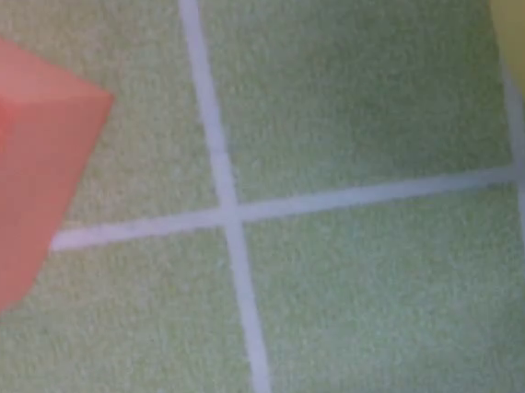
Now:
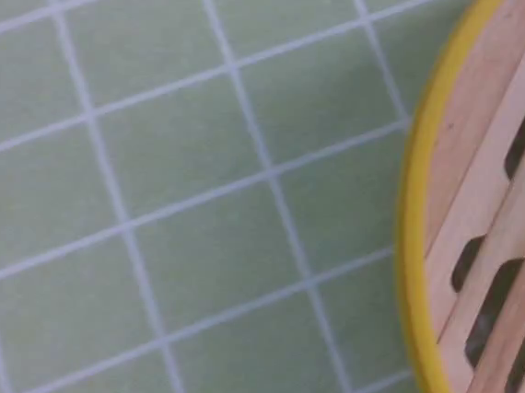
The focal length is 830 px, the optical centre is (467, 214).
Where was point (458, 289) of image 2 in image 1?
out of view
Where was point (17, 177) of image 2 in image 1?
out of view
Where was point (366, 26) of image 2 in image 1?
out of view
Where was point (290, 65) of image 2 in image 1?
out of view
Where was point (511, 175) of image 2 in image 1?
out of view
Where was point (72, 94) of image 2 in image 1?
out of view
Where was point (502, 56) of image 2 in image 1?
out of view
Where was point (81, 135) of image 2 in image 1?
out of view
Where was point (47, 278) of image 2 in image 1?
out of view
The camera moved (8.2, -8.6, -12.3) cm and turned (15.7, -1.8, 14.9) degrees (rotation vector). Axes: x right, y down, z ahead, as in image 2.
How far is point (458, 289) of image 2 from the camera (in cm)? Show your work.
Match in image 1: out of view, so can't triangulate
Depth ≈ 25.0 cm
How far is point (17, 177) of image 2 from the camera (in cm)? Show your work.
Match in image 1: out of view, so can't triangulate
Depth ≈ 27.3 cm
